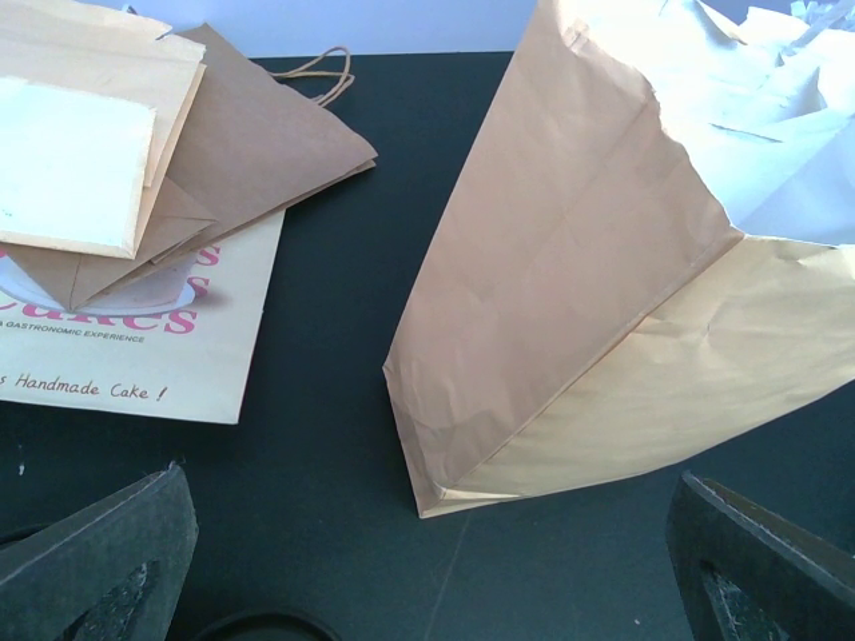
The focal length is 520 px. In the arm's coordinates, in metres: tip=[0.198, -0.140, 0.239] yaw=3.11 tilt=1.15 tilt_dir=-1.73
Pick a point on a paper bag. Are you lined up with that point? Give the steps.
Paper bag: pixel (575, 267)
Going straight down, the gripper lands: below the picture
Offset right in the picture ≈ 0.052 m
Offset up in the picture ≈ 0.090 m
Picture right, in the arm's axes = (cos(yaw), sin(yaw)) = (cos(3.11), sin(3.11)) = (-1.000, 0.032)
Picture up, in the arm's axes = (-sin(yaw), cos(yaw)) = (-0.032, -1.000)
Move = offset right × picture right + offset up × picture up = 0.052 × (-1.000, 0.032) + 0.090 × (-0.032, -1.000) = (-0.055, -0.088) m
Goal = tip + move = (0.198, -0.140) + (-0.055, -0.088) = (0.143, -0.228) m
Distance to move = √((-0.055)² + (-0.088)²) = 0.104 m
Lined up (within 0.02 m)? 0.104 ≥ 0.02, so no
